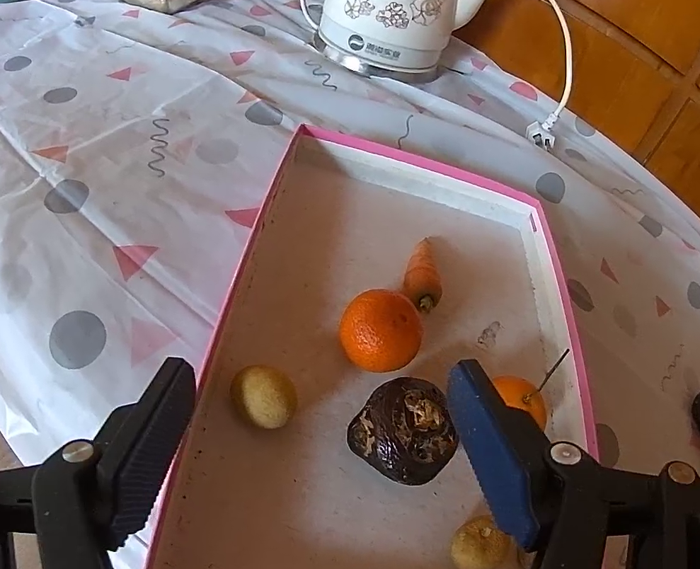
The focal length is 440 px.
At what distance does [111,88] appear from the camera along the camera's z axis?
307 mm

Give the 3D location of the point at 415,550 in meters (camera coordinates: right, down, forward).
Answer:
(0.030, 0.117, 0.164)

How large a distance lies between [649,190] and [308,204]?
44.6 centimetres

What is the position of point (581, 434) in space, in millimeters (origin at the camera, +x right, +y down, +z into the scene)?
(121, 80, 195)

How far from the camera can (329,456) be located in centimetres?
18.2

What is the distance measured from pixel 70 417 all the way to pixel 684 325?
1.621ft

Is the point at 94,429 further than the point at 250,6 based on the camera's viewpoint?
No

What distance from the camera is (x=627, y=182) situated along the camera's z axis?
44.5 cm

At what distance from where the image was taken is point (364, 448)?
0.17m

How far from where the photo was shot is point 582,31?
0.41 metres

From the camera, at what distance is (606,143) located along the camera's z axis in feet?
1.50

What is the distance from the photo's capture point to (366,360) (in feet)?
0.64

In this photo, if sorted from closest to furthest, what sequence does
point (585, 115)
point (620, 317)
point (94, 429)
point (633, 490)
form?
point (633, 490), point (94, 429), point (620, 317), point (585, 115)

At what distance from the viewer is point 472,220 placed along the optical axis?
30.8cm

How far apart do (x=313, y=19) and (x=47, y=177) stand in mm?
396

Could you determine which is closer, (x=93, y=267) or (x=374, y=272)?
(x=93, y=267)

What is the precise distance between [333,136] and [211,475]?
224 mm

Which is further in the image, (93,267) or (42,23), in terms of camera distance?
(42,23)

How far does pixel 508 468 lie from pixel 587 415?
15.6cm

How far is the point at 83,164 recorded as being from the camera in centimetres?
24.4

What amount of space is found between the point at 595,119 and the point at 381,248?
0.41 meters

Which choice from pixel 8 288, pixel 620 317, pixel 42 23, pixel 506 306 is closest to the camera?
pixel 8 288

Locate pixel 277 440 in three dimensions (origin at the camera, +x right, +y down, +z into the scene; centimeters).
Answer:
(-3.1, 6.8, 17.9)
